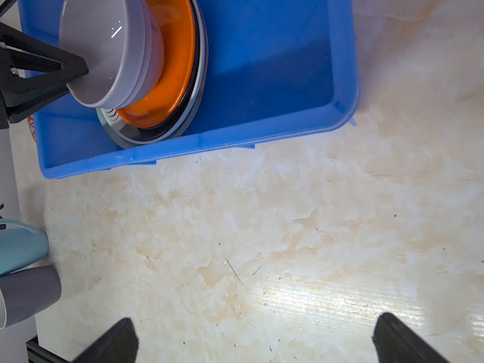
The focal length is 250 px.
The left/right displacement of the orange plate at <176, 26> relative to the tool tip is 7.7 centimeters to the left.
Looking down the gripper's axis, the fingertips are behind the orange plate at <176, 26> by 23.1 centimeters.
